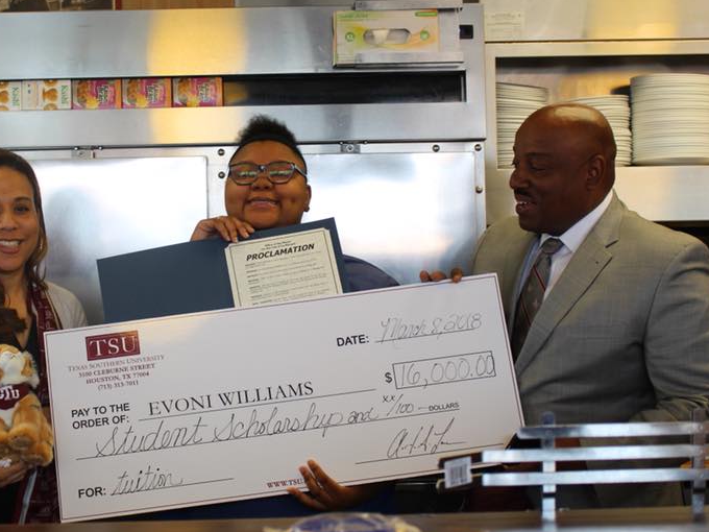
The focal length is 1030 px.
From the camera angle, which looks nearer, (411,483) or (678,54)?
(411,483)

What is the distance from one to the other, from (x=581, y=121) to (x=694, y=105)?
3.20 ft

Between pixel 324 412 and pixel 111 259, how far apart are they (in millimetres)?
601

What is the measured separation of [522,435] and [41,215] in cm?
123

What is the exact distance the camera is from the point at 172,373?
1998 mm

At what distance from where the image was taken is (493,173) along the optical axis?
3338mm

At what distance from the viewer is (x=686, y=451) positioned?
1502mm

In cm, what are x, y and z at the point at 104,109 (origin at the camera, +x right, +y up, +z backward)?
(-77, 48, -314)

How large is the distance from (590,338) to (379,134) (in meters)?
1.11

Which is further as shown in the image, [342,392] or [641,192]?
[641,192]

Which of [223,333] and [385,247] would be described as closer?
[223,333]

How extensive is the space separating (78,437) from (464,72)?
5.87ft

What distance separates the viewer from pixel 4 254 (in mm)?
2136

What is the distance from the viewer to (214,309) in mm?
2196

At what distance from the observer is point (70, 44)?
3134 millimetres

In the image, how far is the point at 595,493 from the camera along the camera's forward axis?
7.58ft

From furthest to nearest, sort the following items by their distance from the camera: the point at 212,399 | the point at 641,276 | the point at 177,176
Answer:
the point at 177,176
the point at 641,276
the point at 212,399

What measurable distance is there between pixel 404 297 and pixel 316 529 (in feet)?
3.05

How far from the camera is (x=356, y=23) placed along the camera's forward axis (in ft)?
10.3

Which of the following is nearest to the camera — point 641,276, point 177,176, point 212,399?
point 212,399

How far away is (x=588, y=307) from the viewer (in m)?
2.37

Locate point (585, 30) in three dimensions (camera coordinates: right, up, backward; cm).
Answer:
(76, 78, -345)

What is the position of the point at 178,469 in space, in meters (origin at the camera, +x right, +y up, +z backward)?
(-0.34, -0.39, -1.95)
